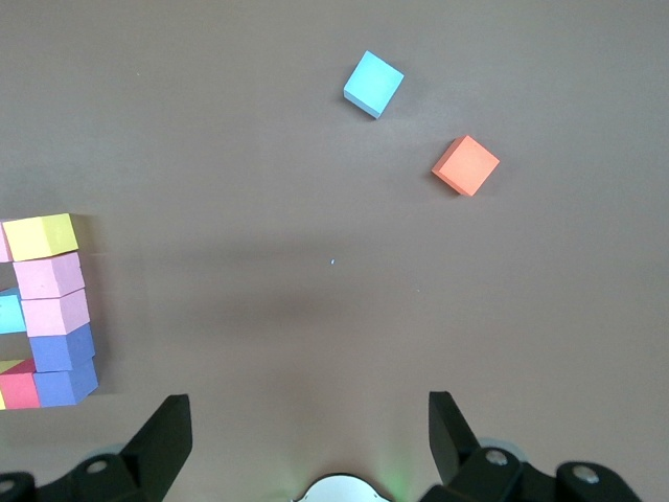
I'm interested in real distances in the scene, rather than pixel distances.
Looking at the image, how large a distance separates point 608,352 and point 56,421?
97.3 centimetres

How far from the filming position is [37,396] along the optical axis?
65.0cm

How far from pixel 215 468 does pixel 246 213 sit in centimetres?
47.2

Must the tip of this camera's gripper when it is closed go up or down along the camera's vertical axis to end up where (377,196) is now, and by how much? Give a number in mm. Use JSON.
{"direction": "up", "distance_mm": 148}

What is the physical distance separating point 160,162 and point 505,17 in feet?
1.827

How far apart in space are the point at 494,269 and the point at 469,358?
156mm

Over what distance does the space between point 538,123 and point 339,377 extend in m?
0.510

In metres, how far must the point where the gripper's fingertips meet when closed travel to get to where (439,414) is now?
0.053

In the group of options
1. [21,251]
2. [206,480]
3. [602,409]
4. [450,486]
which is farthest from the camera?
[206,480]

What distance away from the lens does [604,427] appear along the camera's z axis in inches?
27.15

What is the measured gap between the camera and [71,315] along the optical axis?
25.40 inches

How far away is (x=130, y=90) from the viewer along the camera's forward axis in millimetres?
613

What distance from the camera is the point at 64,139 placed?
2.068 ft

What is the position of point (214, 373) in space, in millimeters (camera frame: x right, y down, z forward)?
(-211, 210, 698)

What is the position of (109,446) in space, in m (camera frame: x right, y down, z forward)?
(-0.417, 0.355, 0.734)

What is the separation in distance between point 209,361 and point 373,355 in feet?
0.924

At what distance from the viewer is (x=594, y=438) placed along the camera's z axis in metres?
0.694

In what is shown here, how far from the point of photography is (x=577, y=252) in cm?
63.4

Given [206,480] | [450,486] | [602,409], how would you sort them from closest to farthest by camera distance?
[450,486] → [602,409] → [206,480]

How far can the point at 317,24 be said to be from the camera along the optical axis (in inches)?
23.03

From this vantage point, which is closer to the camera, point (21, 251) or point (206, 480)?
point (21, 251)

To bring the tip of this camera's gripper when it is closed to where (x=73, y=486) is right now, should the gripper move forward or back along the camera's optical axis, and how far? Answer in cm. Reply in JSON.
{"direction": "back", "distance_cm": 6.7}

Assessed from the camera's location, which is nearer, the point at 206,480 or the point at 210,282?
the point at 210,282

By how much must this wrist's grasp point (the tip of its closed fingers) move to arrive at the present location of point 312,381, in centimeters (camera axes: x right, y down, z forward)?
(-3.2, 16.1, 53.0)

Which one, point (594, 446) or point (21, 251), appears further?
point (594, 446)

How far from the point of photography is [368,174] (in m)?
0.624

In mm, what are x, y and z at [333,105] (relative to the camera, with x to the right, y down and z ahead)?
(-4, -221, 606)
